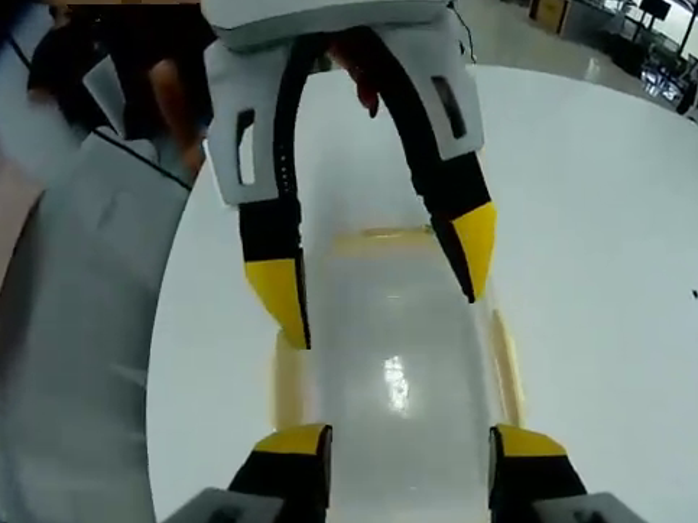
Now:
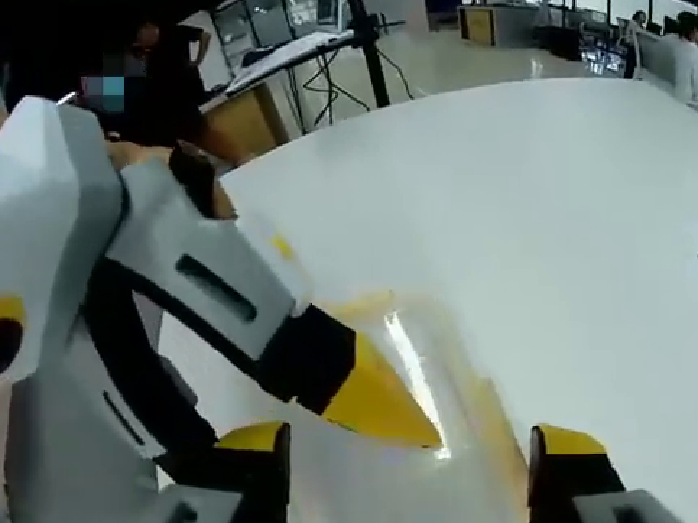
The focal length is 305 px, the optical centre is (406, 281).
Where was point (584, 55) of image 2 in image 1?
[644, 74]
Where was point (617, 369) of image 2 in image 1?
[600, 363]
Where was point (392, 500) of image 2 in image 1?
[385, 425]
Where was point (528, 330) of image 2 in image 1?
[536, 304]
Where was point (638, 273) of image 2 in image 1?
[638, 289]
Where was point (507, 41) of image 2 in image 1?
[573, 34]
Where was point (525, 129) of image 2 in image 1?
[575, 127]
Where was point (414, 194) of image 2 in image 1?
hidden
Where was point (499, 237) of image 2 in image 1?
[530, 216]
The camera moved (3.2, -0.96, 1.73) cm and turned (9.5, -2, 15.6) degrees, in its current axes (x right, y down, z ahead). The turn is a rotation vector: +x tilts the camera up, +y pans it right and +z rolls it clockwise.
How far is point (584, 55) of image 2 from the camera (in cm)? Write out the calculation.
Same point in image 1: (644, 74)
Lens distortion: too large to triangulate
Depth by eye ~ 295.5 cm
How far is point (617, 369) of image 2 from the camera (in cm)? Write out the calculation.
Same point in image 1: (600, 363)
Lens distortion: too large to triangulate
Depth by eye ~ 17.6 cm
